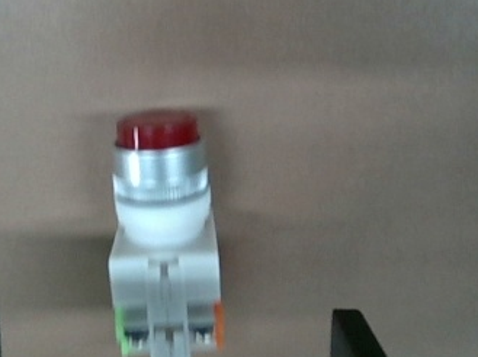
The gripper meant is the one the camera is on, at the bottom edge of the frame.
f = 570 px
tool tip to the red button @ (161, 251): 2.9 centimetres
